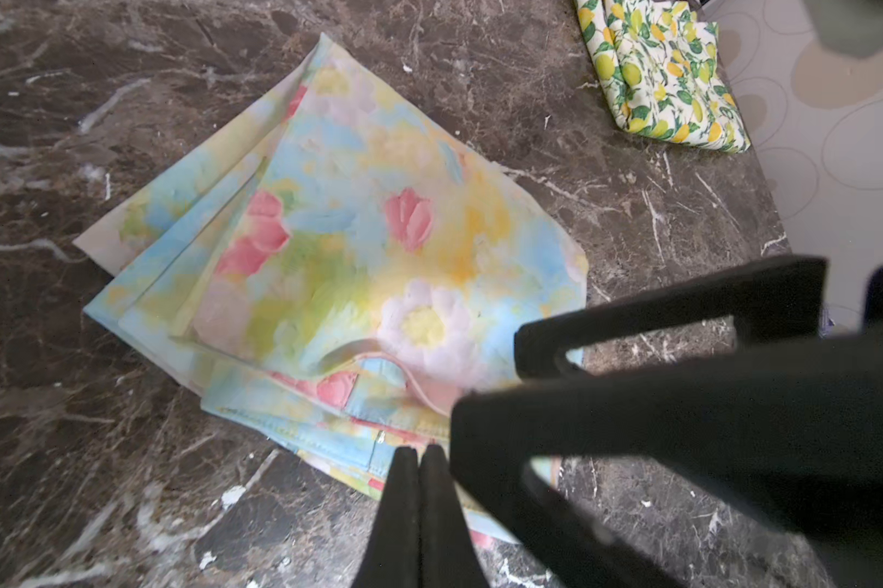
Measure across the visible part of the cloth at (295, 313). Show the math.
Physical span ≈ 18.5 cm
Edge pixels: (211, 412), (447, 134)
Span in the image = √((447 − 211)² + (412 − 134)²) = 365 px
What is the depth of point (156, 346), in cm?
15.5
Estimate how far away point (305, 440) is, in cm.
17.1
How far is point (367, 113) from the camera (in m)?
0.203
